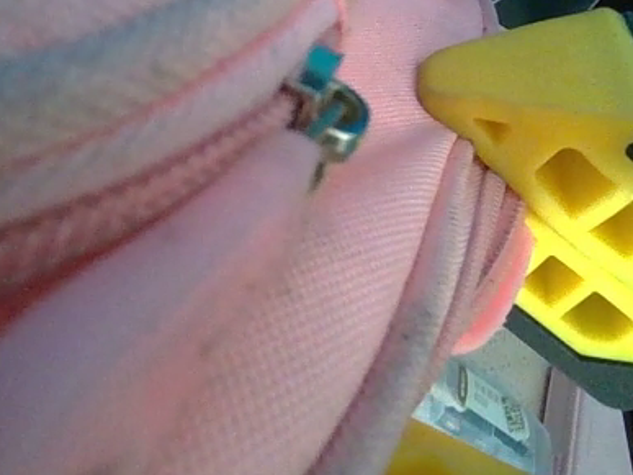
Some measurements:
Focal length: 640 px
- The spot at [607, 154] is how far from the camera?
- It's roughly 3.8 in from the lens.
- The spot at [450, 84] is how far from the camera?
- It's roughly 4.1 in from the lens.
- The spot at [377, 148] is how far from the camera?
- It's roughly 3.5 in from the lens.
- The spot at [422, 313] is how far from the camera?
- It's roughly 2.9 in from the lens.
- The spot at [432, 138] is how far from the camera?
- It's roughly 3.9 in from the lens.
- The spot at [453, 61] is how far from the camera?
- It's roughly 4.3 in from the lens.
